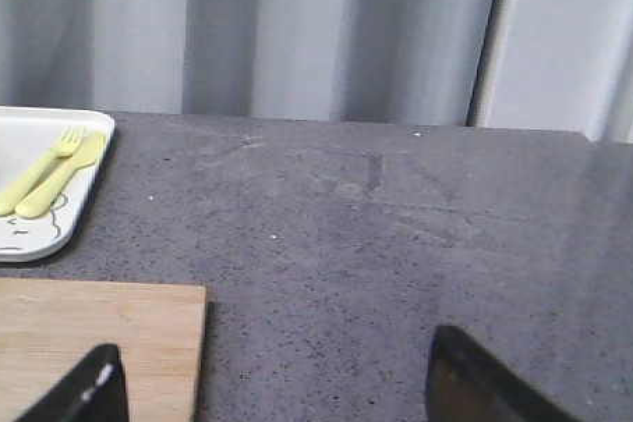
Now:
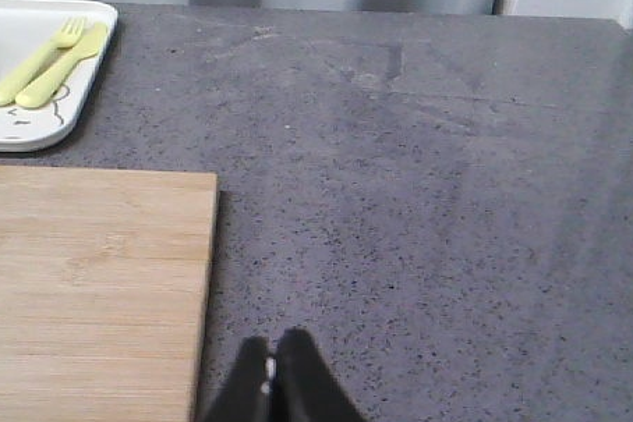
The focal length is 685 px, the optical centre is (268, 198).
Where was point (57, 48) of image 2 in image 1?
[57, 157]
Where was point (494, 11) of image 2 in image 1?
[468, 122]
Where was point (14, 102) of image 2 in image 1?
[14, 211]
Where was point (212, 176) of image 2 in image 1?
[201, 288]
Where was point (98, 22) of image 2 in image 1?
[96, 131]
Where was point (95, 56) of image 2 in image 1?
[92, 165]
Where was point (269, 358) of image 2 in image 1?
on the gripper
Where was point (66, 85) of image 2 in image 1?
[64, 194]
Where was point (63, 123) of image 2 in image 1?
[60, 233]
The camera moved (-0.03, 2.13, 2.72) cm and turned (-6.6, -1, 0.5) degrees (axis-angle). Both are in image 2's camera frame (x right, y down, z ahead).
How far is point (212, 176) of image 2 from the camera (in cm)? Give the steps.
In image 1: (201, 288)
Lens distortion: small
Without the rotation = (201, 288) rotated by (6.6, 1, -0.5) degrees = (214, 209)
Parallax in y = 209 − 176 = 33 px
Pixels from centre = 209 − 198 = 11 px
Depth = (focal length × move down − pixels from centre × move ahead) ÷ parallax = (685 × 2.13 − 11 × 2.72) ÷ 33 = (1459.05 − 29.92) ÷ 33 = 1429.13 ÷ 33 = 43.3 cm
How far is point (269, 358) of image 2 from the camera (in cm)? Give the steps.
In image 1: it moves with the camera, so can't triangulate
Estimated depth ≈ 10.3 cm
